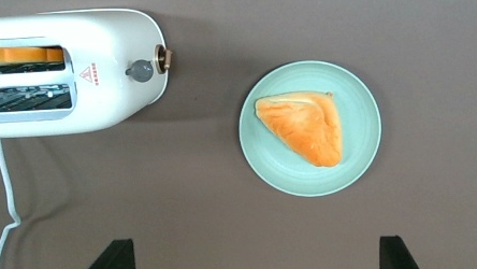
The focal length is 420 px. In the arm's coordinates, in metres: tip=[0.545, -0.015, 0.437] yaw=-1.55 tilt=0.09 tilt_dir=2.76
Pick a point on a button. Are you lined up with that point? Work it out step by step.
Button: pixel (141, 71)
Spot straight below the gripper: (292, 64)
Offset right in the image ≈ -0.158 m
Offset up in the image ≈ 0.015 m
Image right, in the arm's axes = (cos(yaw), sin(yaw)) = (cos(-1.55), sin(-1.55)) = (0.021, -1.000)
Image up, in the arm's axes = (-sin(yaw), cos(yaw)) = (1.000, 0.021)
Move = offset right × image right + offset up × image up = -0.158 × (0.021, -1.000) + 0.015 × (1.000, 0.021) = (0.012, 0.158) m
Target = tip + move = (0.545, -0.015) + (0.012, 0.158) = (0.557, 0.143) m
Length of the move = √(0.012² + 0.158²) = 0.158 m
Lined up (within 0.02 m)? 0.158 ≥ 0.02, so no
